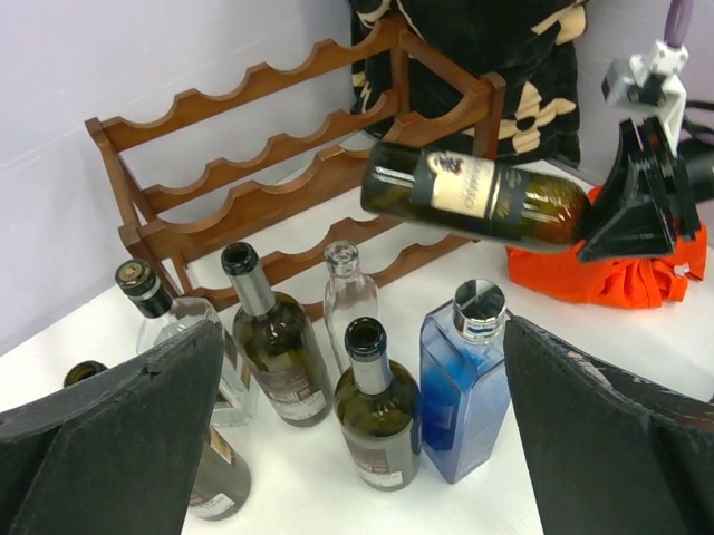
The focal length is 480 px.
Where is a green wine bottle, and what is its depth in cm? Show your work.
Position in the image: (378, 390)
Opposite edges: (335, 406), (420, 401)
Size in pixels = sqrt((420 - 335)^2 + (406 - 401)^2) = 85 px
Real size ≈ 7.1 cm
Distance = focal length * real size / size in pixels = 480 * 7.1 / 85 = 40.1 cm
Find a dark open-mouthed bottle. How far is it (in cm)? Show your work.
Position in the image: (507, 205)
Opposite edges: (366, 172), (581, 223)
Size in pixels = sqrt((581 - 366)^2 + (223 - 172)^2) = 221 px
Real size ≈ 20.0 cm
Distance = focal length * real size / size in pixels = 480 * 20.0 / 221 = 43.4 cm
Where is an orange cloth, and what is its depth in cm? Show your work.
Position in the image: (634, 283)
Opposite edges: (518, 285), (706, 262)
Size in pixels = sqrt((706 - 518)^2 + (285 - 262)^2) = 189 px
Real size ≈ 24.8 cm
Distance = focal length * real size / size in pixels = 480 * 24.8 / 189 = 63.0 cm
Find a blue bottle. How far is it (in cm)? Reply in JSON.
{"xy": [463, 381], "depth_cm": 33.8}
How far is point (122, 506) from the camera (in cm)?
8.7
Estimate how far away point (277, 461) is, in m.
0.562
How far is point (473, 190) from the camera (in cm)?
43.1
